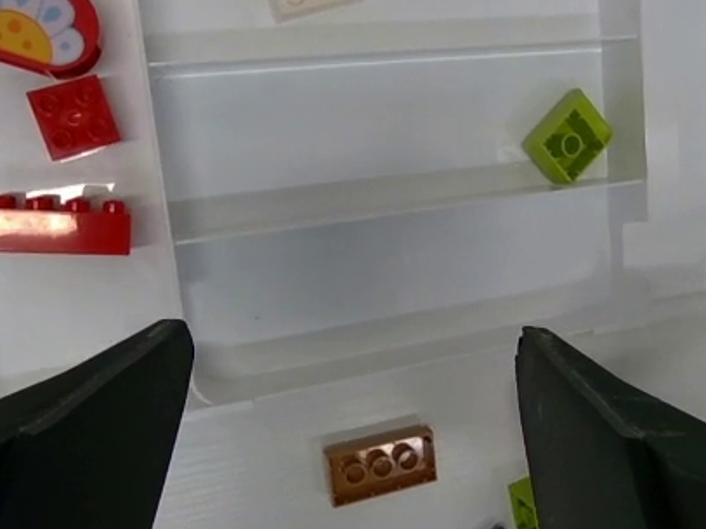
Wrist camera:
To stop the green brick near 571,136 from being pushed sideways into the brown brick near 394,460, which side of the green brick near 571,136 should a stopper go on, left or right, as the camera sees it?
left

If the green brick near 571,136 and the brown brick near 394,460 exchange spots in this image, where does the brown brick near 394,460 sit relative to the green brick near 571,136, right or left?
right

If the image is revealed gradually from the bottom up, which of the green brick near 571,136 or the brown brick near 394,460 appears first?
the brown brick

